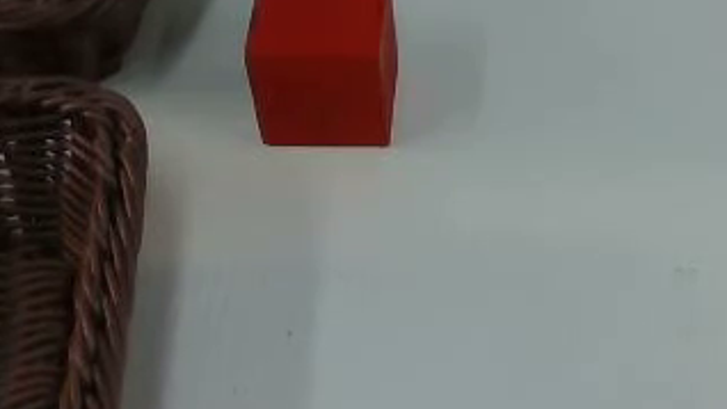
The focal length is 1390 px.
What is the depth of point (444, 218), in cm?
50.6
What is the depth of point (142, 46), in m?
0.574
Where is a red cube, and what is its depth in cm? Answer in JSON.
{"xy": [323, 33], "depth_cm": 50.2}
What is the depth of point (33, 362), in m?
0.459
